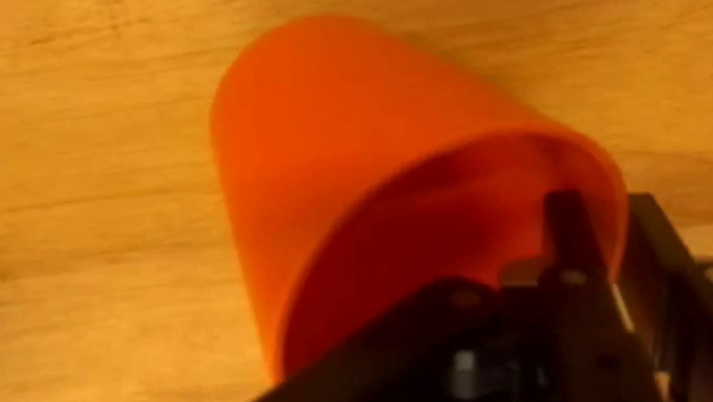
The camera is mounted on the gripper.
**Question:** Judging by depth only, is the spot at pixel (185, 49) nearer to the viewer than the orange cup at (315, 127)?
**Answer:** No.

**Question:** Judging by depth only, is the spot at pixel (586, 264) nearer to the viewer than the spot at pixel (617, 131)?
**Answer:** Yes.

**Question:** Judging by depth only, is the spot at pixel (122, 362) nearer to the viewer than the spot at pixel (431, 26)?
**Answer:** No.

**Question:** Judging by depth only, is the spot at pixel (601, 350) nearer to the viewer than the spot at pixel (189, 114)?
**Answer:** Yes.

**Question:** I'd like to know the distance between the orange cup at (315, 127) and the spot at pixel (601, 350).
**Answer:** A string stretched from the orange cup at (315, 127) to the spot at pixel (601, 350) would measure 7.6cm.

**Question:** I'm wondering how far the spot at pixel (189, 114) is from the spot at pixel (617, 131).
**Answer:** A straight line from the spot at pixel (617, 131) to the spot at pixel (189, 114) would be 12.4cm long.

